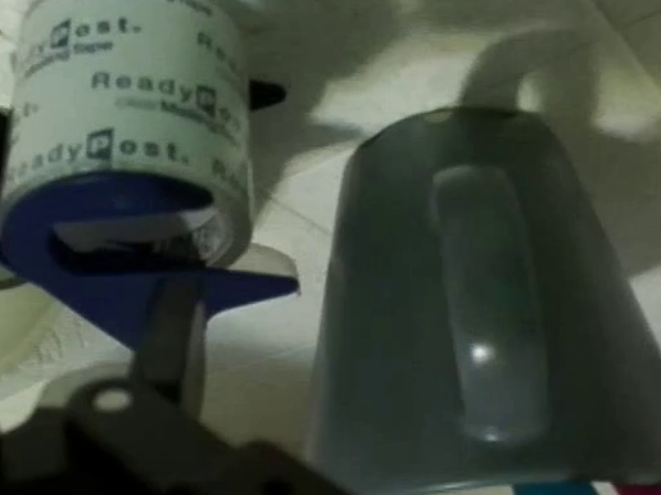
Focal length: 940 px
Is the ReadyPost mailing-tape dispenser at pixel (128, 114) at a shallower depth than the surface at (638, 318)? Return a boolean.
True
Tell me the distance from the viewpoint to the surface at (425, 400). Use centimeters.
That's 19.4cm.
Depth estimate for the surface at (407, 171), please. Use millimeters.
I'd say 234mm.
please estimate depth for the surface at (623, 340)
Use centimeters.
20.8cm from the camera.
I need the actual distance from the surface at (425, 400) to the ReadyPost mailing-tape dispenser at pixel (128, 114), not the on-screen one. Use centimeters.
The distance is about 8.2cm.
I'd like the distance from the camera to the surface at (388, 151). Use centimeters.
It's 24.3cm away.
